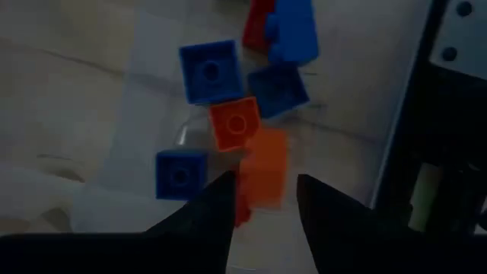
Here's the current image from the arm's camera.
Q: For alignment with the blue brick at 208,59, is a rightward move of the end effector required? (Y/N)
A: N
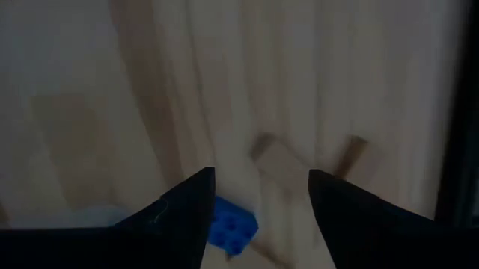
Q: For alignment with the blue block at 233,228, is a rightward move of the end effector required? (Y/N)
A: N
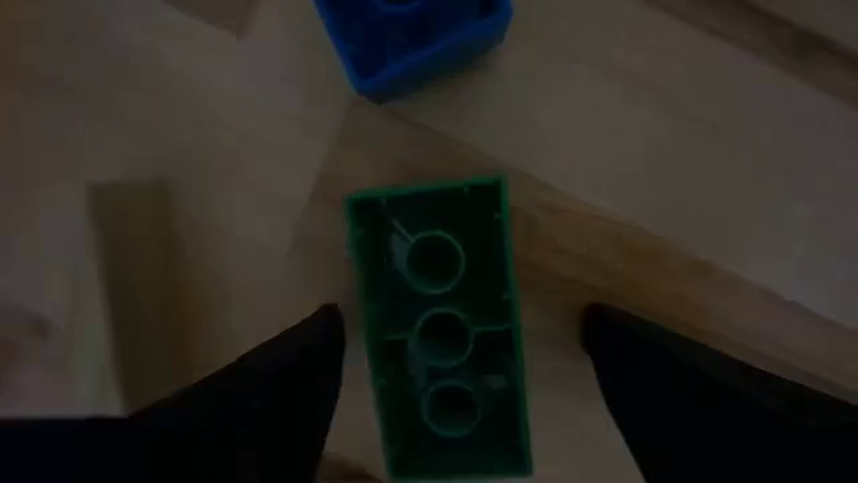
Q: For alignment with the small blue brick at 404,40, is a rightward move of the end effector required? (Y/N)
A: N
